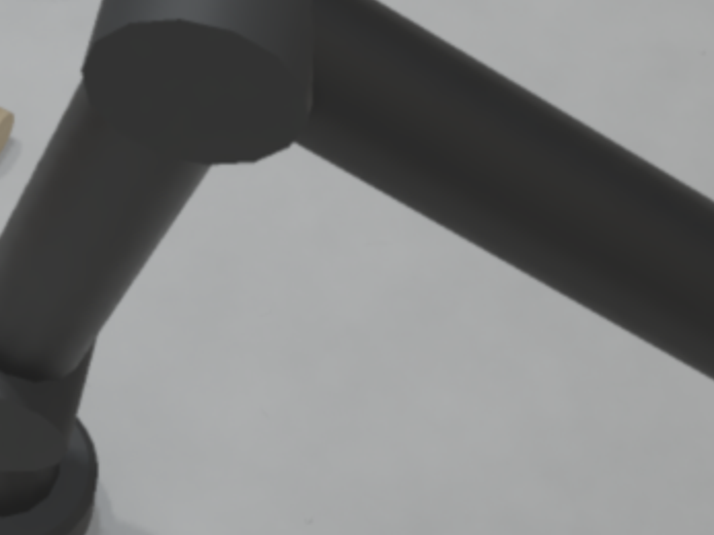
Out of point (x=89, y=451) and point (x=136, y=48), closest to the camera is point (x=136, y=48).
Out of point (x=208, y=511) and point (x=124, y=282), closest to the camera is point (x=124, y=282).
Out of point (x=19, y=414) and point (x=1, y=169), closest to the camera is point (x=19, y=414).
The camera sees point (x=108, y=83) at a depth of 434 mm.
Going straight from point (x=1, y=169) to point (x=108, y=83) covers 388 mm.
